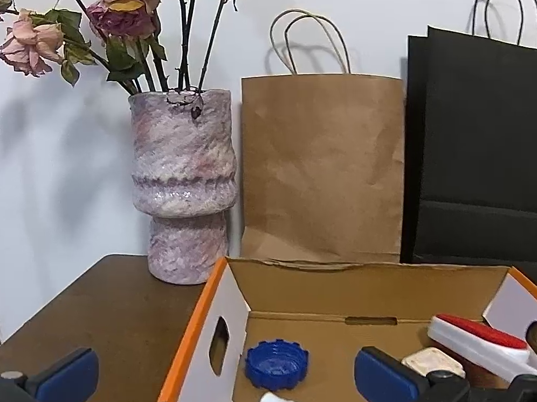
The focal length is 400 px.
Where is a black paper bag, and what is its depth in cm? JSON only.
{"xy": [500, 119], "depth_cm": 35.8}
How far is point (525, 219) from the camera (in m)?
0.38
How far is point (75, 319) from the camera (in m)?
0.43
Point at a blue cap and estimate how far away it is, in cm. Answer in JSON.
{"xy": [276, 364], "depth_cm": 31.8}
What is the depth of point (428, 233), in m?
0.42
